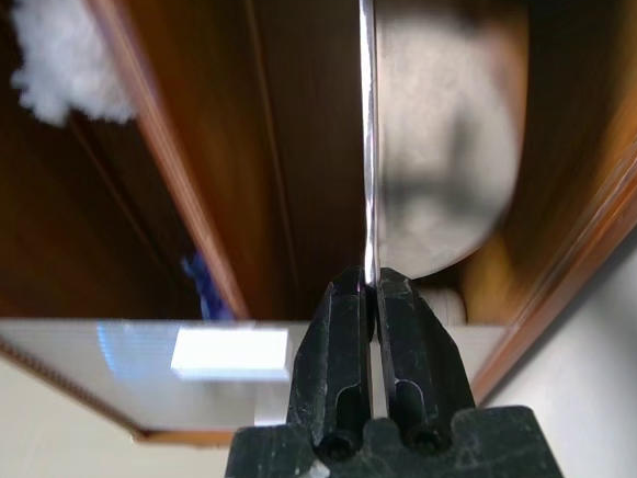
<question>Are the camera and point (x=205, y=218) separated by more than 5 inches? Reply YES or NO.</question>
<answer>YES.</answer>
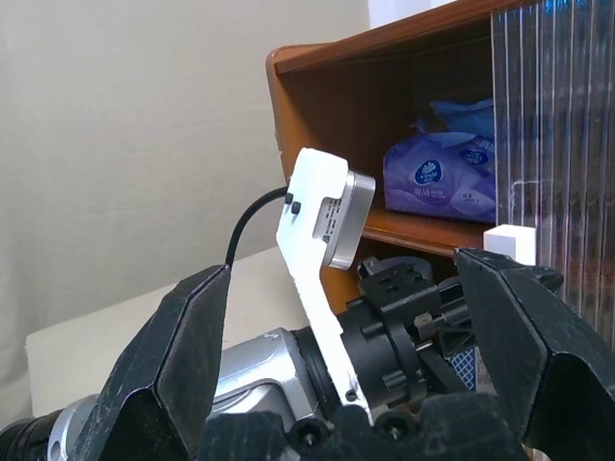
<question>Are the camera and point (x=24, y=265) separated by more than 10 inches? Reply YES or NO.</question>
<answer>YES.</answer>
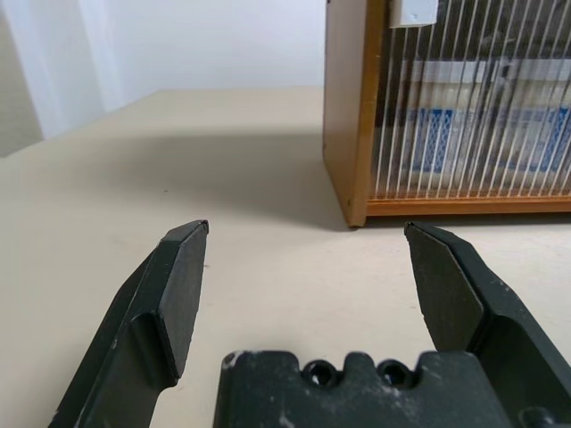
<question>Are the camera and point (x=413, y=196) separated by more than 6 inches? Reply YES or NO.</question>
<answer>YES.</answer>
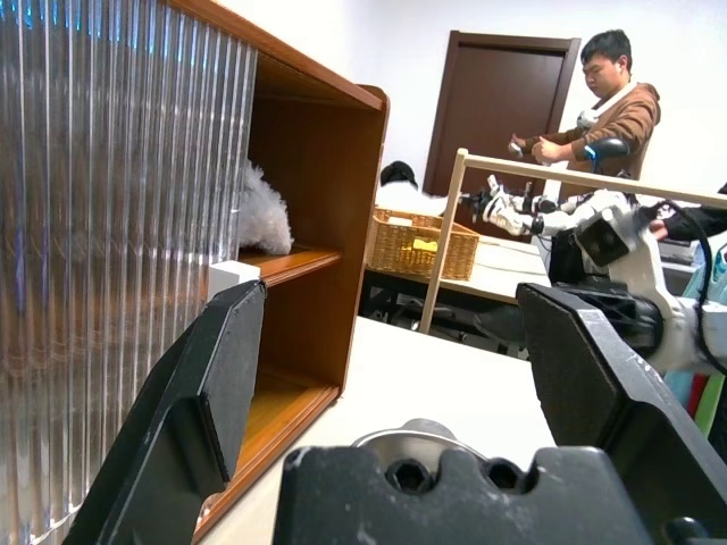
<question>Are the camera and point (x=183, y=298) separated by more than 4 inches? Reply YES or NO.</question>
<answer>YES.</answer>
